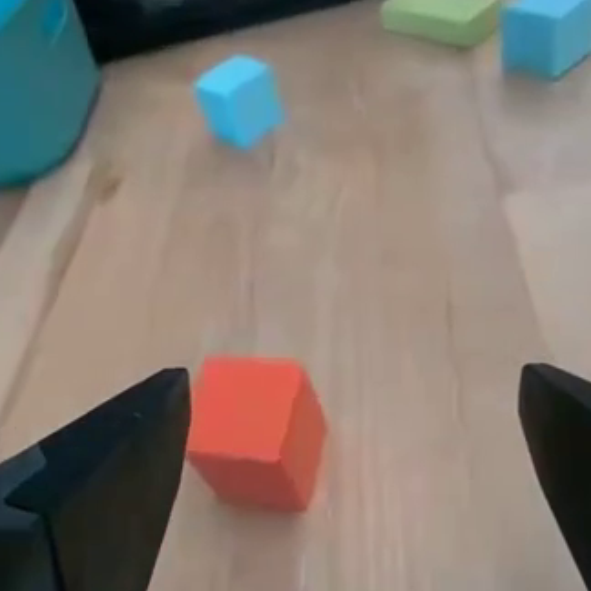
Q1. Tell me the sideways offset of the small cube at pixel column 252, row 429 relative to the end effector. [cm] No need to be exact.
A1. left: 2 centimeters

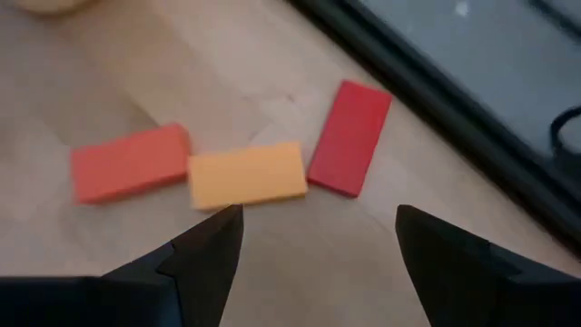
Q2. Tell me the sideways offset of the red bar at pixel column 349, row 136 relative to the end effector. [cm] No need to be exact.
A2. right: 2 centimeters

